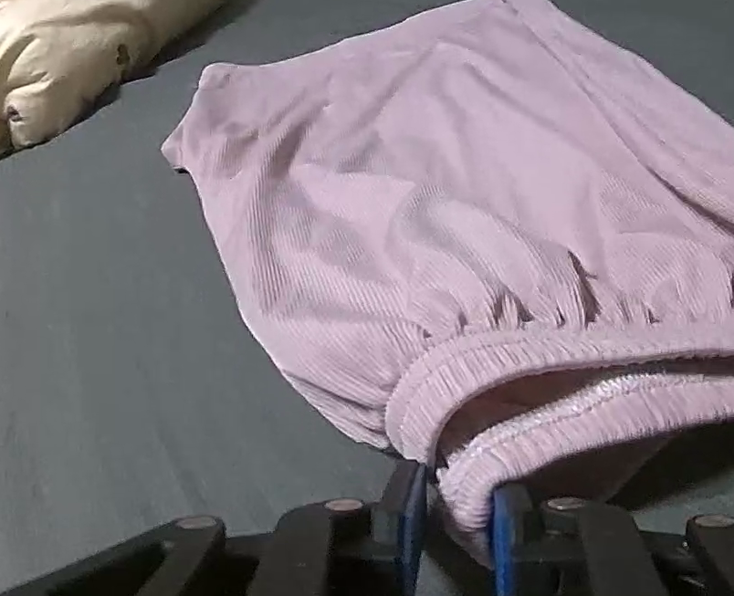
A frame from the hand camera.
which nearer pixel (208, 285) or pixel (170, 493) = pixel (170, 493)
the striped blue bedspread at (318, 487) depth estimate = can't see any striped blue bedspread
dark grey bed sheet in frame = yep
